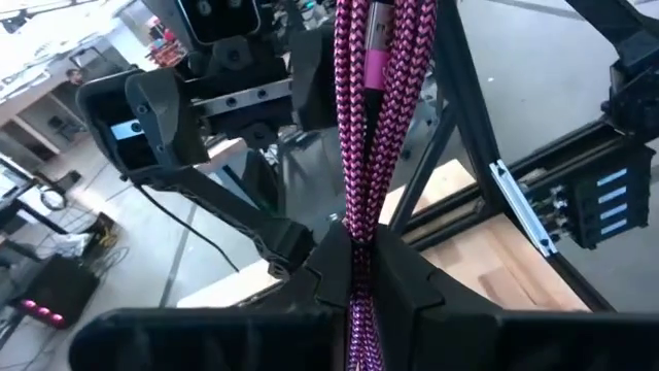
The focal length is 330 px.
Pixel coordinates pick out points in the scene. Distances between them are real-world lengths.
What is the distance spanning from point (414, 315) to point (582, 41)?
307.9 centimetres

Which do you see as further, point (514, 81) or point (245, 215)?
point (514, 81)

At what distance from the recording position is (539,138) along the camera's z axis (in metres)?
1.90

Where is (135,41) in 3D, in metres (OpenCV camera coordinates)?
(-3.058, -2.281, 5.135)

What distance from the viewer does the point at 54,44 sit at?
475.5 cm

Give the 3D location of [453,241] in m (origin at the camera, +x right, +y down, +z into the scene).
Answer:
(0.215, 0.094, 0.587)

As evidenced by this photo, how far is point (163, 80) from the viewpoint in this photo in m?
0.18

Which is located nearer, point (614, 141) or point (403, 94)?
point (403, 94)

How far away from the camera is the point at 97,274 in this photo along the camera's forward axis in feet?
11.94

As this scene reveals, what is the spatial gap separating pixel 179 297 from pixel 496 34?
3.54m

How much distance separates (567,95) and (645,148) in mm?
1853

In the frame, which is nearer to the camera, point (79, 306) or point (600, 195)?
point (600, 195)

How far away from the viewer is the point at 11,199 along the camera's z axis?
374.8cm

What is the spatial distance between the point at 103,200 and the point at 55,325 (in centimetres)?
236.8

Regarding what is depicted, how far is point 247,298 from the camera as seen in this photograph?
28.82 inches

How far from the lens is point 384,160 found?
0.296ft

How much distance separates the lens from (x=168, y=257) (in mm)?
3110

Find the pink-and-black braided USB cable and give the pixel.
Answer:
[371,124]
